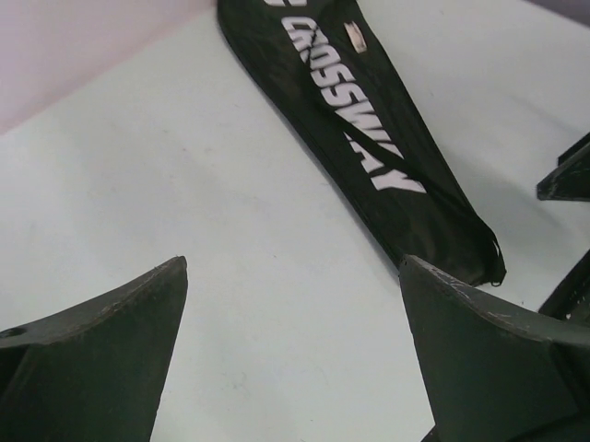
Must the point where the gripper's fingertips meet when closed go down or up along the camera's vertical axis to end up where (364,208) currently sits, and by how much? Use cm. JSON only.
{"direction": "up", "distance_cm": 3.6}

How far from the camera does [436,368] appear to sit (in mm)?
114

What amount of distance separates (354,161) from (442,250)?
150 millimetres

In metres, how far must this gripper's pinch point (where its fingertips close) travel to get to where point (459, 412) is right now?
0.077

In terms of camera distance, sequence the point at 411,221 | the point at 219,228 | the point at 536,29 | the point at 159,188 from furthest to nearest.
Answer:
the point at 536,29
the point at 159,188
the point at 219,228
the point at 411,221

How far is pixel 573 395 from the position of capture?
5.8 cm

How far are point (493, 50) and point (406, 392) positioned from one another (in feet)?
1.672

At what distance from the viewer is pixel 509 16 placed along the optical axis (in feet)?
1.882

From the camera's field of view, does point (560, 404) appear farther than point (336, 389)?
No

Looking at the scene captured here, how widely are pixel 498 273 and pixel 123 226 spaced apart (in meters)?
0.446

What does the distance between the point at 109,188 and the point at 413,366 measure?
17.64 inches

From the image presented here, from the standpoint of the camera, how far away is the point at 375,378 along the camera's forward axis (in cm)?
35.8

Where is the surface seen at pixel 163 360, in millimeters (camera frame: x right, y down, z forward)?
(-47, 47, 124)

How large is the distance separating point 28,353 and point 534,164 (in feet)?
1.733

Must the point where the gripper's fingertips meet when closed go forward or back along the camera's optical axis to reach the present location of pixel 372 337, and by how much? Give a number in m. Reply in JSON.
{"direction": "forward", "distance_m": 0.227}

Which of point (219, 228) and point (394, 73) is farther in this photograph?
point (394, 73)

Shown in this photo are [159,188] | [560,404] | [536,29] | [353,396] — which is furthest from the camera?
[536,29]

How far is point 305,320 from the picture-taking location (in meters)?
0.391

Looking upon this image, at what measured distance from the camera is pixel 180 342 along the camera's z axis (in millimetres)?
394

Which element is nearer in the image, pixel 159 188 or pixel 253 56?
pixel 159 188

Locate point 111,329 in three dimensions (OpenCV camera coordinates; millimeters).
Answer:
(-47, 26, 90)

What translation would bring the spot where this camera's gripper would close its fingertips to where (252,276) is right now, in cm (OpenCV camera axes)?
(-5.2, 4.4, 27.0)

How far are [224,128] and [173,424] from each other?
382 mm

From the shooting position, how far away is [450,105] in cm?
50.4

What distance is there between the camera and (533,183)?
0.438m

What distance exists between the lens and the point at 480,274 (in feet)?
1.192

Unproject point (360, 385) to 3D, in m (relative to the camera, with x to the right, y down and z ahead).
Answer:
(0.062, 0.161, 0.357)
